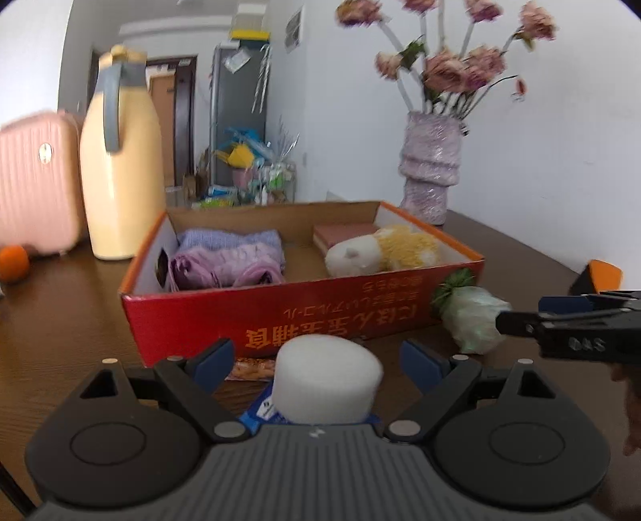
Quick one: depth of the red cardboard box at (281, 309)?
Roughly 21.4 centimetres
Which one is closer up, the surface at (455, 289) or the blue packet?
The blue packet
Give a pixel on the yellow thermos jug, and its distance along the optical axis in centimetres.
(120, 160), 31.8 centimetres
